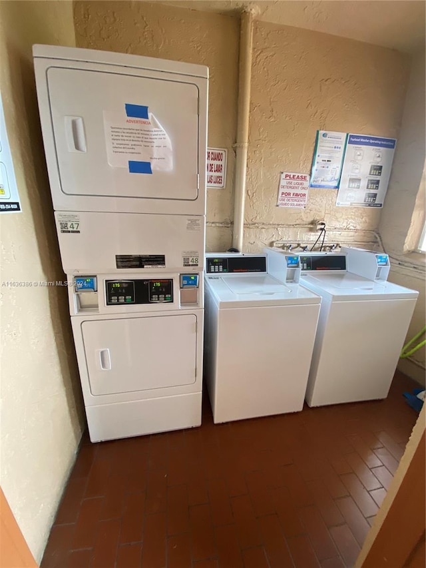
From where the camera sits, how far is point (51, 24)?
137 centimetres

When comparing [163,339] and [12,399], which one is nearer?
[12,399]

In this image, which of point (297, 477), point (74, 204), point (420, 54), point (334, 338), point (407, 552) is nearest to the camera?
point (407, 552)

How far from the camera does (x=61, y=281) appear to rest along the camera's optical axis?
1374mm

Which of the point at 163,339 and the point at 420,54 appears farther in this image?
the point at 420,54

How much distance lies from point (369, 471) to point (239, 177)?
2.20m

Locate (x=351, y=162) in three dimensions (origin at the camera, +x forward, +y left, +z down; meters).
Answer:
(2.28, -1.28, -1.12)

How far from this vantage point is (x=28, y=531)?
3.27ft

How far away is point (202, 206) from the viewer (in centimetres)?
128

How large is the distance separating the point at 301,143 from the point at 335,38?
81cm

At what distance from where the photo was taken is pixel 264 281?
6.29 ft

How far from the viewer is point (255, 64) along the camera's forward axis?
6.28 feet

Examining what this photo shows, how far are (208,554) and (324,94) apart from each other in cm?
312

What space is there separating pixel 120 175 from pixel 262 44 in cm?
172

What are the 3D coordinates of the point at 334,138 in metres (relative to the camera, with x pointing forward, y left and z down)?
(2.18, -1.08, -1.29)

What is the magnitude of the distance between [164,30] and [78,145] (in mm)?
1373

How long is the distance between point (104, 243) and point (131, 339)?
21.8 inches

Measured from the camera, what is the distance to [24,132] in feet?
3.58

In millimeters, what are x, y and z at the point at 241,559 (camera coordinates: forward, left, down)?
(1086, -128, 1211)

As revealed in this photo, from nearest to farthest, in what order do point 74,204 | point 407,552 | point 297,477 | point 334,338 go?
1. point 407,552
2. point 74,204
3. point 297,477
4. point 334,338

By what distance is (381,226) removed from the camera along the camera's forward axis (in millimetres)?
2525

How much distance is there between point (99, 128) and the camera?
42.8 inches
